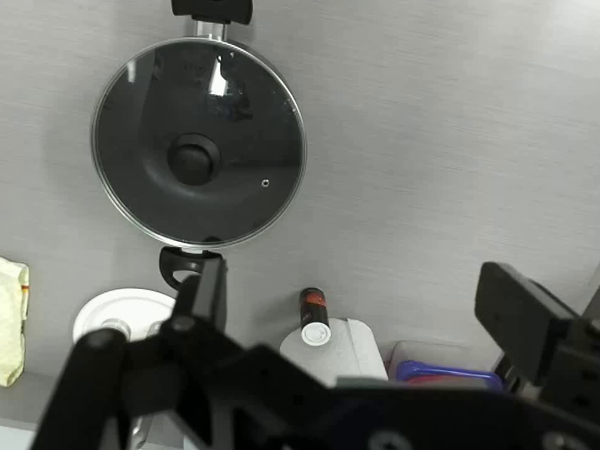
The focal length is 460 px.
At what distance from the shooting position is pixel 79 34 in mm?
561

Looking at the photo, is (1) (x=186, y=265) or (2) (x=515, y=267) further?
(2) (x=515, y=267)

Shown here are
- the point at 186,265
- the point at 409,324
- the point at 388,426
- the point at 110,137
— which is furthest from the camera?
the point at 409,324

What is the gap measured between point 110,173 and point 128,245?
0.18 metres

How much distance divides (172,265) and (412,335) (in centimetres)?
41.2

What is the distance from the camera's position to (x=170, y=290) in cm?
72.7

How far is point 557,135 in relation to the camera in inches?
24.78

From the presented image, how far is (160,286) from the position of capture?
0.72 metres

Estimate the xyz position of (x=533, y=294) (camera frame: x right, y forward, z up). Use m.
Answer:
(0.066, 0.137, -0.020)

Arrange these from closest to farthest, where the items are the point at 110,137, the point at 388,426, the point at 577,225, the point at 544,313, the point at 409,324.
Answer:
1. the point at 388,426
2. the point at 544,313
3. the point at 110,137
4. the point at 577,225
5. the point at 409,324

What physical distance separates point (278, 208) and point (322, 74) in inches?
7.57

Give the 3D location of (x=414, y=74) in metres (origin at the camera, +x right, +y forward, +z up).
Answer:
(0.143, 0.592, 0.190)

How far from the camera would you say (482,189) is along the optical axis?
660mm

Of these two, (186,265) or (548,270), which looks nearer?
(186,265)

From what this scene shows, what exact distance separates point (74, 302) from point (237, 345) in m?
0.74

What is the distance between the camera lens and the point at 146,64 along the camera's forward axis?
0.48m

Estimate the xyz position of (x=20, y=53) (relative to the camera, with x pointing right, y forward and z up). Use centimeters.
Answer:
(-36.2, 56.9, 22.3)

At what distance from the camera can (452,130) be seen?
62.4 centimetres

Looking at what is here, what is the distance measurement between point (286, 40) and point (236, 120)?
0.14 m

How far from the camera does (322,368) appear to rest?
0.61 metres

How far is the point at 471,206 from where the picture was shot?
26.43 inches

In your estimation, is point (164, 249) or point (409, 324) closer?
point (164, 249)

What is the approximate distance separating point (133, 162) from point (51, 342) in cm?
43.1
